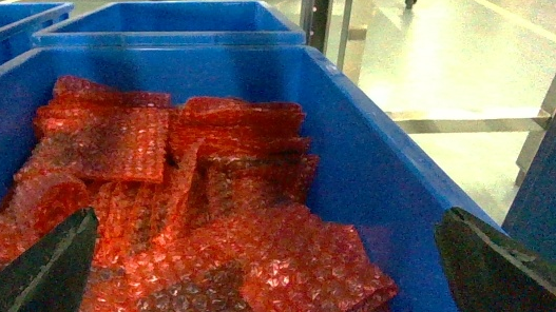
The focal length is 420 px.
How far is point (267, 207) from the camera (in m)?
0.38
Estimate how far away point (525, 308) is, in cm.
7.5
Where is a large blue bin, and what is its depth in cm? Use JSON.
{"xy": [128, 23], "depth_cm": 94.9}
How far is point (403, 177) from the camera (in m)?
0.24
